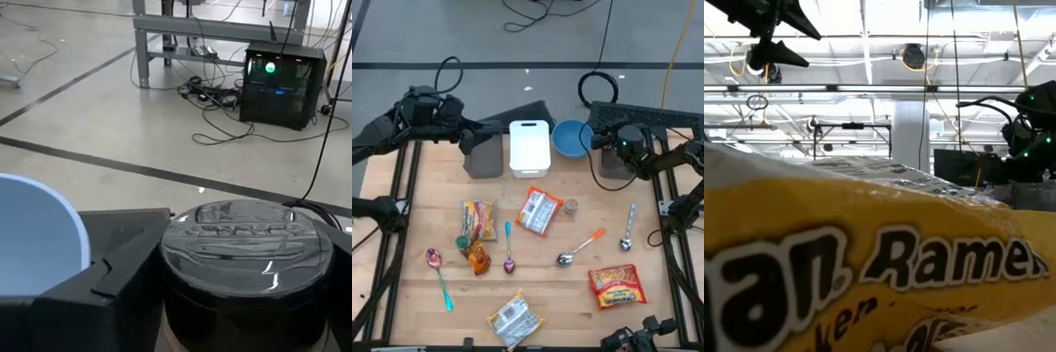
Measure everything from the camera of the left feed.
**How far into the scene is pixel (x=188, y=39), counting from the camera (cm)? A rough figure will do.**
~250 cm.

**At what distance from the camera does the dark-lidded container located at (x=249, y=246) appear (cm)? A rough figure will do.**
~8 cm.

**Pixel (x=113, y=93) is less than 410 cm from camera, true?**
Yes.

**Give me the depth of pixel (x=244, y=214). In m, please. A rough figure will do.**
~0.09 m.

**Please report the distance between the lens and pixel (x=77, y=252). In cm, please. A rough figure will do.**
~14 cm.

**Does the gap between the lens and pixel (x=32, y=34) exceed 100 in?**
Yes.

